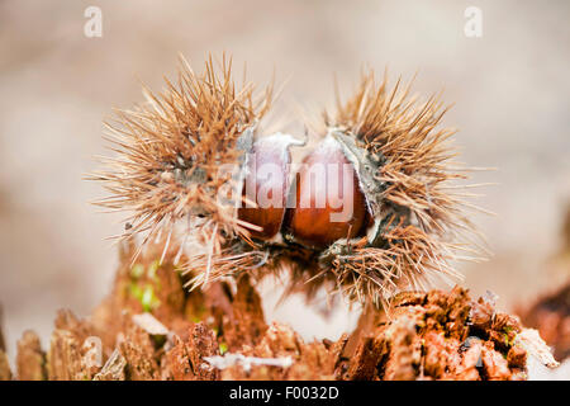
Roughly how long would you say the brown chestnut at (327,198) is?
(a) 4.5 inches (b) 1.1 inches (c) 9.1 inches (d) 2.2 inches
b

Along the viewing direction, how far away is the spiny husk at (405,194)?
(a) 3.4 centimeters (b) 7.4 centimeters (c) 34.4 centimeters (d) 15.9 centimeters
d

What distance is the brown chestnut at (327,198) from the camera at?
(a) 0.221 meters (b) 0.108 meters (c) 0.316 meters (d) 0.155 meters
d

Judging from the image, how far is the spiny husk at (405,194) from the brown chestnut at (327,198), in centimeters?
2.0 centimeters.

